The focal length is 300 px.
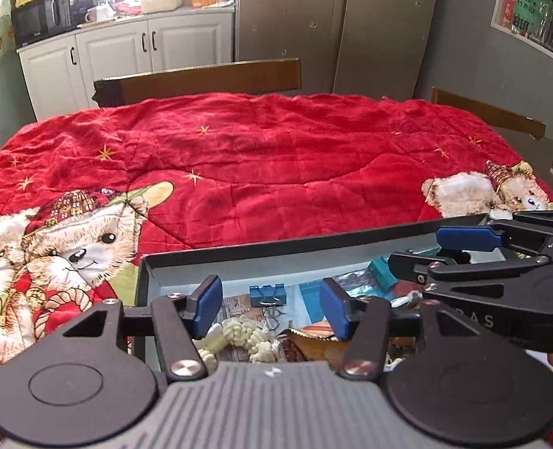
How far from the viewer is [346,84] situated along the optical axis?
1.240m

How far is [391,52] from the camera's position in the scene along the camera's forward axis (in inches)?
44.94

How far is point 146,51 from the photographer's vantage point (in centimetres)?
128.0

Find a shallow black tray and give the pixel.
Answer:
(290, 242)

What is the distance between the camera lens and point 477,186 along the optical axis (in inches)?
12.86

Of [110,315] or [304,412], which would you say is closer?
[304,412]

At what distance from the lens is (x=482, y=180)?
1.109 ft

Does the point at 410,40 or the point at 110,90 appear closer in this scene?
the point at 110,90

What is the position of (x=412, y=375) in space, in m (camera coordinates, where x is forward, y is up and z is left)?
(0.055, -0.034, -0.030)

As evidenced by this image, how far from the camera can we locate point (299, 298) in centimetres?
21.2

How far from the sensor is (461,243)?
7.51 inches

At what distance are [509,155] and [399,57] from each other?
1026 mm

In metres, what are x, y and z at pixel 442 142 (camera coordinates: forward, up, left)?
(0.405, 0.127, -0.264)

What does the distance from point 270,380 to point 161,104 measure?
44.3cm

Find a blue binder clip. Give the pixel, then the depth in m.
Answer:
[266,295], 0.208 m

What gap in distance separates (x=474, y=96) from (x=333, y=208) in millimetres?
1193

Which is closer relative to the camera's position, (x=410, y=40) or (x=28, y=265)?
(x=28, y=265)

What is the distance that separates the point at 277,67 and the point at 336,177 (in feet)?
1.239

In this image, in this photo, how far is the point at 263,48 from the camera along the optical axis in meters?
1.082
